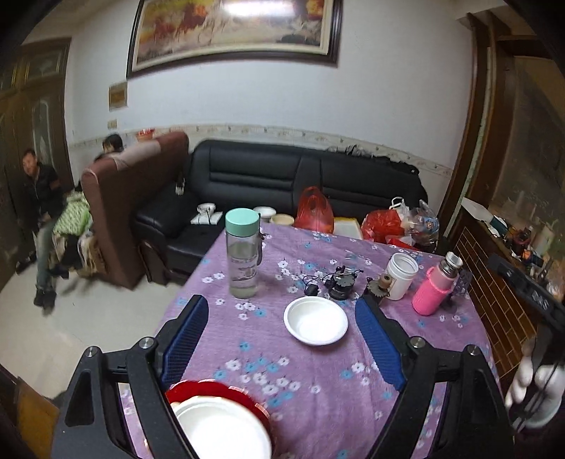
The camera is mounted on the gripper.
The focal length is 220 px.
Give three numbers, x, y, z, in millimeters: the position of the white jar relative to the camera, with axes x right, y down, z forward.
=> [300, 97, 484]
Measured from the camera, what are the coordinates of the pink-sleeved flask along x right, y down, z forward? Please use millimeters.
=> [389, 126, 428]
